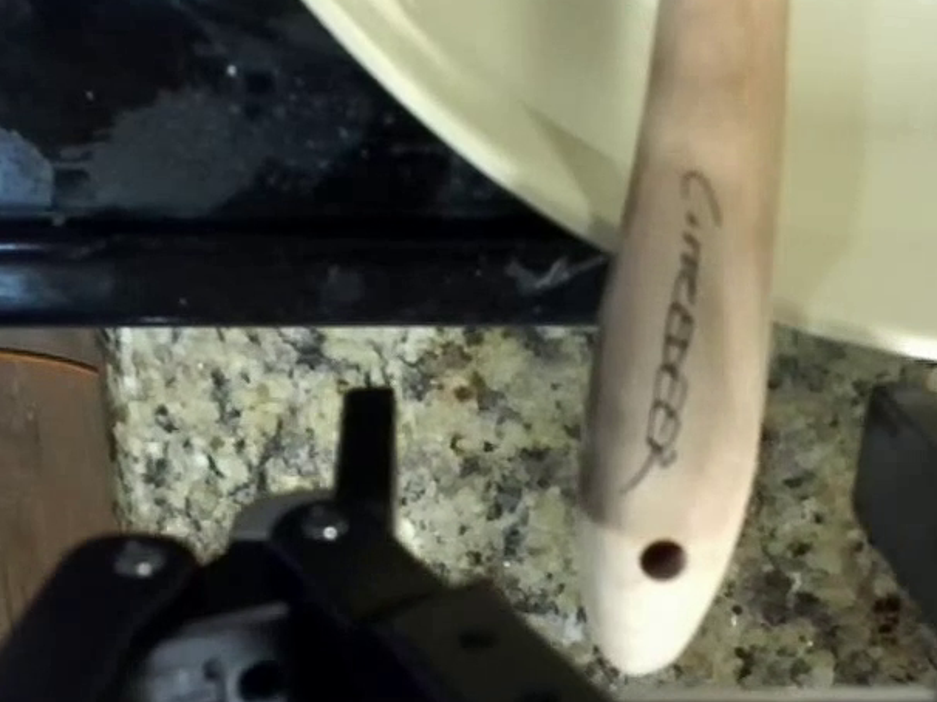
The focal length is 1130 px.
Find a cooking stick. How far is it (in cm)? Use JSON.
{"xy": [684, 313], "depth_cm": 14.3}
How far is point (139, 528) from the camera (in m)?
0.314
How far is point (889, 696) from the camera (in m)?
0.099
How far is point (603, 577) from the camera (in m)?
0.152
